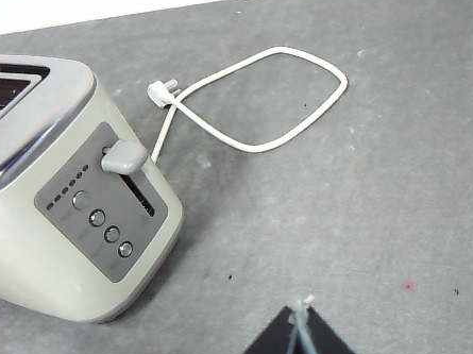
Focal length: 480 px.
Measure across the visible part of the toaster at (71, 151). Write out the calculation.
Physical size ≈ 21.2 cm
Endpoints: (71, 60), (71, 320)
Size in the image = 320 − 60 = 260 px
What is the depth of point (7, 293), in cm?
41.8
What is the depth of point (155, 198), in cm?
42.2
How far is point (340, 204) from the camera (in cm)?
45.8
